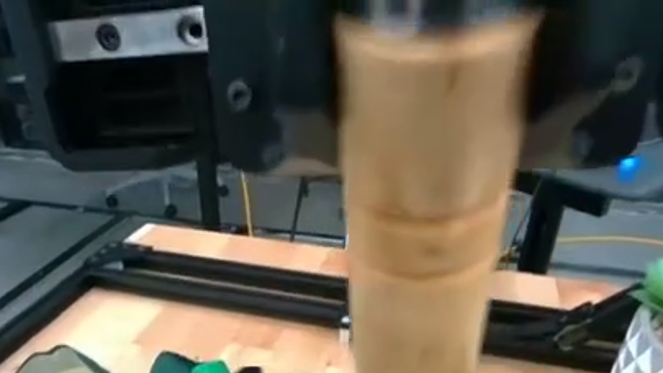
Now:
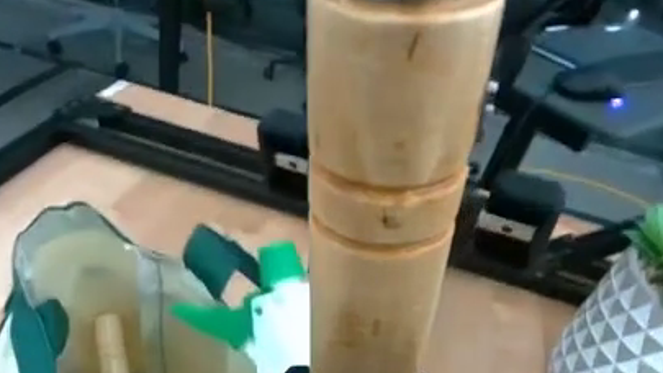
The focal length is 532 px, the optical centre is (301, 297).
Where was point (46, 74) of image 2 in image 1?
[106, 226]
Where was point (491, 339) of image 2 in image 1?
out of view
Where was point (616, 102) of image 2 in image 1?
[627, 163]
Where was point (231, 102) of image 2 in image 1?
[268, 223]
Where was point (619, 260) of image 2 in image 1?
[633, 324]
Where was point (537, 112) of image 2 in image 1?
[547, 187]
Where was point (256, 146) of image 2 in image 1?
[269, 263]
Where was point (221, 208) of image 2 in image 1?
[237, 327]
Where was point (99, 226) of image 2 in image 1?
[80, 365]
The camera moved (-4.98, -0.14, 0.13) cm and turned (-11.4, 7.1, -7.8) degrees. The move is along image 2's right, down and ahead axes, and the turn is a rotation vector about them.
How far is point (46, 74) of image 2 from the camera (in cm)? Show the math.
Match in image 1: (106, 226)
Lens distortion: small
Without the rotation = (106, 226) rotated by (11.4, -7.1, 7.8) degrees = (35, 72)
Parallax in x = 35 - 46 = -11 px
Pixels from centre = 35 - 301 = -266 px
Depth = (focal length * move right - pixels from centre * move ahead) / parallax = (532 * (-4.98) - (-266) * 0.13) / (-11) = (-2649.36 - (-34.58)) / (-11) = -2614.78 / (-11) = 237.7 cm
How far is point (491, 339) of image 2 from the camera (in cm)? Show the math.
Match in image 1: out of view, so can't triangulate
Estimated depth ~ 46.6 cm
